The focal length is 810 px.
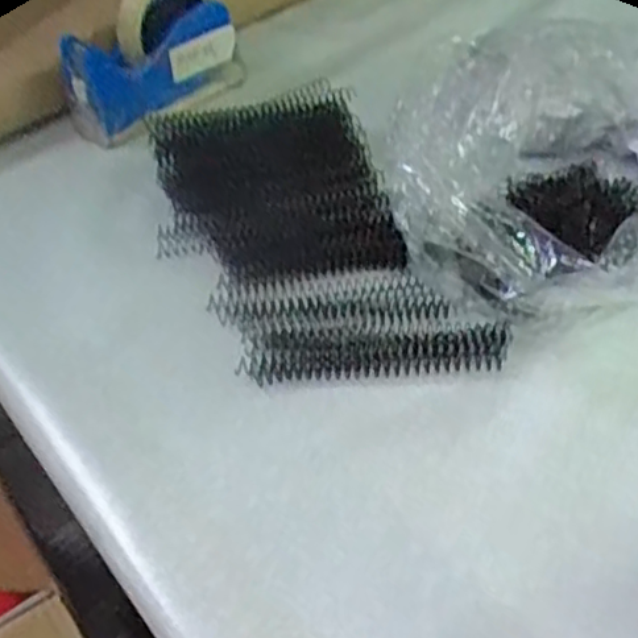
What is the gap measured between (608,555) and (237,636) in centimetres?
19.3

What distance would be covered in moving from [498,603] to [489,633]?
0.02 m

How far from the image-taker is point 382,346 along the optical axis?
0.54 m

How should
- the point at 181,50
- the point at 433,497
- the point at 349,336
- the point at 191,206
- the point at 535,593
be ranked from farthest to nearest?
the point at 181,50
the point at 191,206
the point at 349,336
the point at 433,497
the point at 535,593

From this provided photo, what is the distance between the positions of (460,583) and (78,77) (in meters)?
0.52

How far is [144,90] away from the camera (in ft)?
2.35

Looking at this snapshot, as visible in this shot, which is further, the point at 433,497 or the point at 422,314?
the point at 422,314

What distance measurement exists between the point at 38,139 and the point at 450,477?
47.5 centimetres

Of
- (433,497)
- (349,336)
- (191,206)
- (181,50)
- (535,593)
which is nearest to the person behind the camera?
(535,593)

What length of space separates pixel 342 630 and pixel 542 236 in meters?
0.23

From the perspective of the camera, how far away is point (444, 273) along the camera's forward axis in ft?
1.83

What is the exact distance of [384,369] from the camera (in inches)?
20.67

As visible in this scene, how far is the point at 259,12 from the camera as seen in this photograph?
79.5 cm

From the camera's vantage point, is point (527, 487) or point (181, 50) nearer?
point (527, 487)

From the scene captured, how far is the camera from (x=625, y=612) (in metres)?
0.40

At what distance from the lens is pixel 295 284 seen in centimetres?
58.9

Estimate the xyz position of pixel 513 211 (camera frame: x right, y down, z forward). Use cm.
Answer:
(10.5, -5.8, 44.5)

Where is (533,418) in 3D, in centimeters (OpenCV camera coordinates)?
(12.7, 5.9, 48.4)

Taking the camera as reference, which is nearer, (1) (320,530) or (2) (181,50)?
(1) (320,530)

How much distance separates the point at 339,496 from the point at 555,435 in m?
0.13

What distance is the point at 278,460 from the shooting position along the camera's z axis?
0.47 metres

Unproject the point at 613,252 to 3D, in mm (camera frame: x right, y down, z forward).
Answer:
(181, -41, 505)

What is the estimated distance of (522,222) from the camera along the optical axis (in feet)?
1.45
